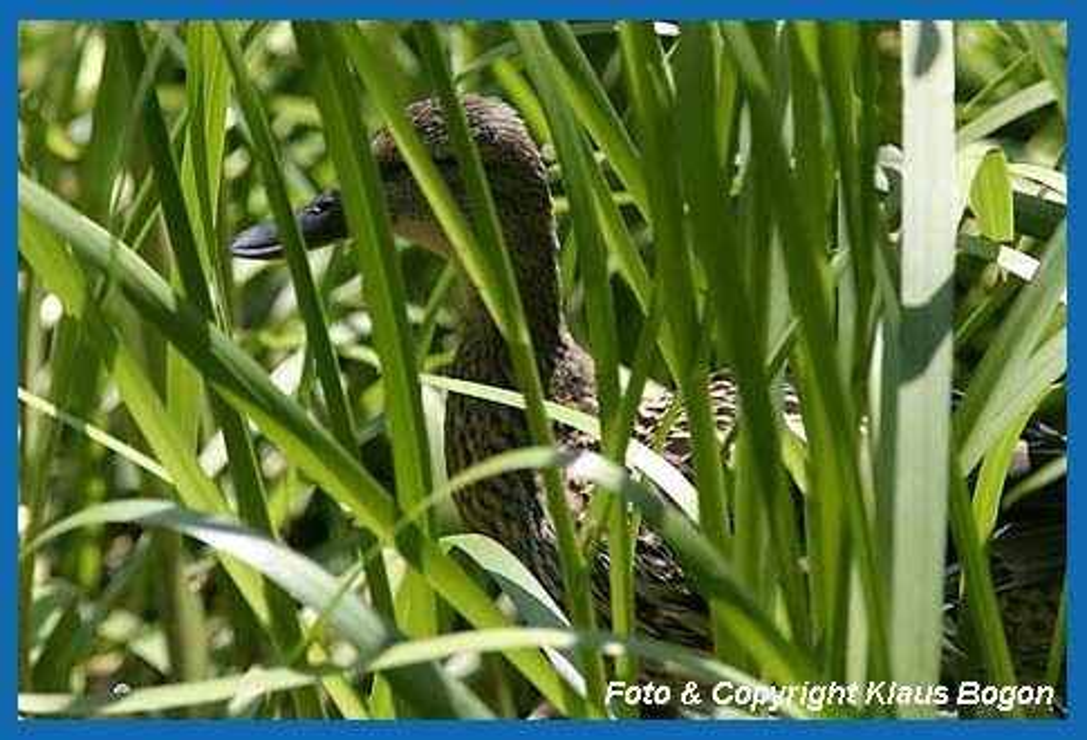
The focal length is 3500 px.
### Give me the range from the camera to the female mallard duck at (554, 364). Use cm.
around 139.4 cm

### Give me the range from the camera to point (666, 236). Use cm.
around 95.3 cm

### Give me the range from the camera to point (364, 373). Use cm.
around 144.2 cm

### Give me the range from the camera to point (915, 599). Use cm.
around 89.8 cm

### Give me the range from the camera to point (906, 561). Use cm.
around 89.8 cm

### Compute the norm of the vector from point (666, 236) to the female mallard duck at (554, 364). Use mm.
around 444 mm

